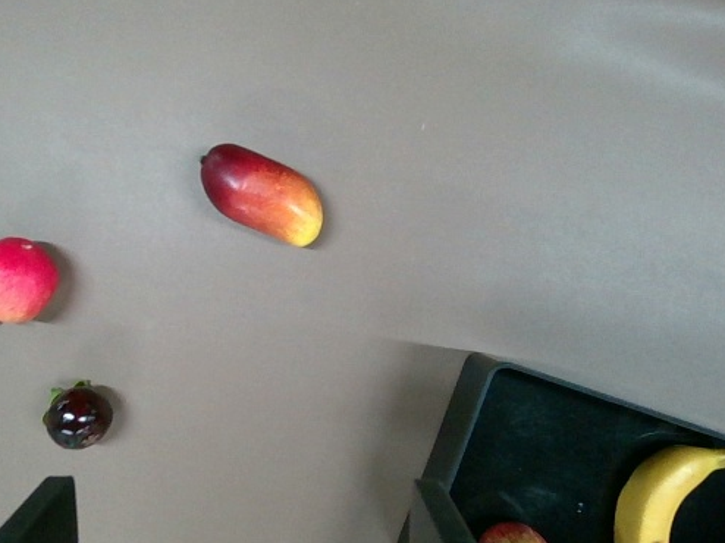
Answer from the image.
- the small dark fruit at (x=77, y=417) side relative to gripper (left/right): left
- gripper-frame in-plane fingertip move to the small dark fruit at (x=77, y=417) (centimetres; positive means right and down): (-18.0, 8.6)
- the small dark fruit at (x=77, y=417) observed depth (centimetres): 53.2
